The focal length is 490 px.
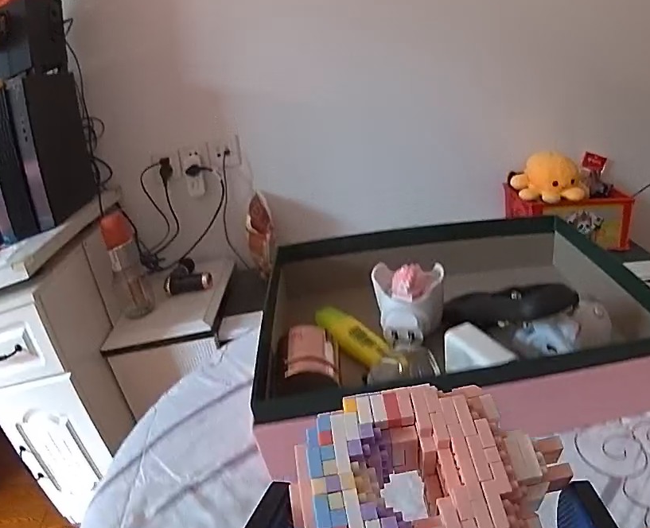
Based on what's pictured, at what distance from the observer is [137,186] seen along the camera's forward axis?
133.8cm

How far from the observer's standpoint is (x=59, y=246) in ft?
3.229

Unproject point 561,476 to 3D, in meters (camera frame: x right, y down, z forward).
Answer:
(0.054, 0.049, 0.097)

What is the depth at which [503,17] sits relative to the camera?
1.191m

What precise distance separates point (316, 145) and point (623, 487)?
3.993 ft

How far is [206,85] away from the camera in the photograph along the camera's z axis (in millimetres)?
1255

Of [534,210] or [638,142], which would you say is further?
[638,142]

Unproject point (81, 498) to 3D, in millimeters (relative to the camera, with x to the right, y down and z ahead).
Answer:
(-682, 568, 1083)

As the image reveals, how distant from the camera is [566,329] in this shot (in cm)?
28.6

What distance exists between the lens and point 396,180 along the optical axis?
4.492ft

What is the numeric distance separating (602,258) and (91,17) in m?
1.399

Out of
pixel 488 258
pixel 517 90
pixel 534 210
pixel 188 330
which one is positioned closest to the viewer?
pixel 488 258

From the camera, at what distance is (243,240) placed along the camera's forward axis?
55.79 inches

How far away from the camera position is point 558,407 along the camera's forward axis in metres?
0.254

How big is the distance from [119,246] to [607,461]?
1.105 metres

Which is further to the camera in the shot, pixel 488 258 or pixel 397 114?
pixel 397 114

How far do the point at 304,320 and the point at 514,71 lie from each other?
1149 mm

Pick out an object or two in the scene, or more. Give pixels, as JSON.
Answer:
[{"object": "desk", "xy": [1, 285]}, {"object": "red box", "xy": [570, 214]}]
